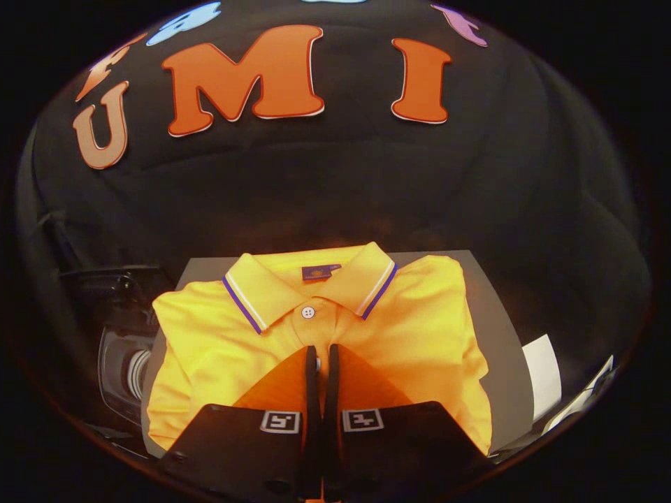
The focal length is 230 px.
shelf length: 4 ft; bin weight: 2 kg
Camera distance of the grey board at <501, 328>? 19.0 cm
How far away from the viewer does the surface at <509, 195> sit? 57.8 cm
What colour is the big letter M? Orange
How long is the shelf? 4 ft
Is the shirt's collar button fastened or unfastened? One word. Fastened
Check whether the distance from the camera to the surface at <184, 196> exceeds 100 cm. no
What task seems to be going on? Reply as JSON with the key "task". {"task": "folding a shirt"}
